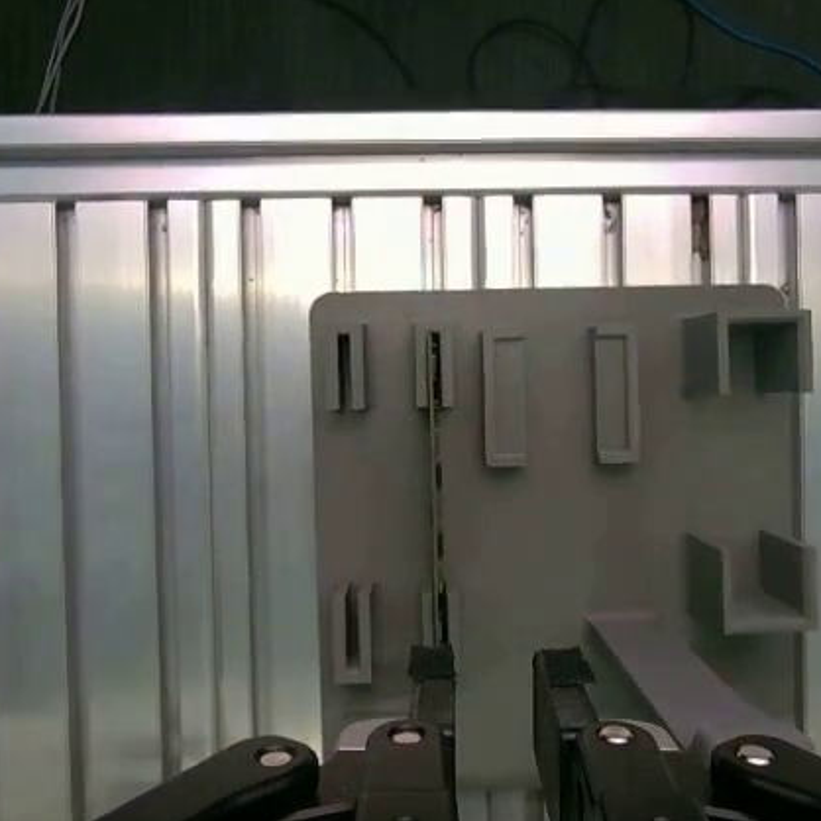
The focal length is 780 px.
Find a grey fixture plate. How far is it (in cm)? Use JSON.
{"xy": [617, 470], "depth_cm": 33.6}
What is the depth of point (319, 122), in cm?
33.8
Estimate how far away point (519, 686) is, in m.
0.335
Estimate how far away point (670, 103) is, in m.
1.168
